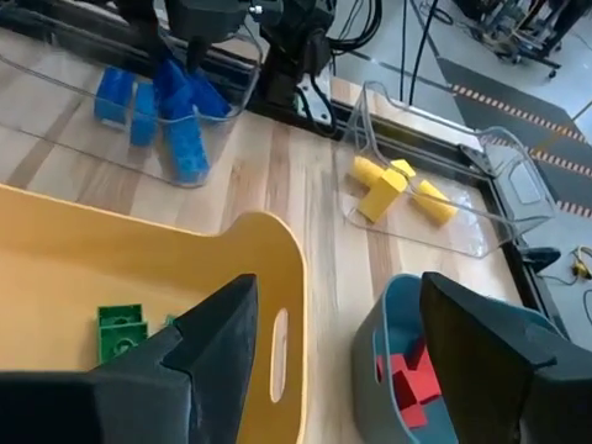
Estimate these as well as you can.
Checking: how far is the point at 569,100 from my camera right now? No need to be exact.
401 centimeters

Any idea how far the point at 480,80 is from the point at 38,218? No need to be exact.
382 centimeters

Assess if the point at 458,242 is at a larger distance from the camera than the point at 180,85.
yep

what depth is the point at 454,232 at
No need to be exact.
55 centimeters

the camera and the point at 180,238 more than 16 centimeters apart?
yep

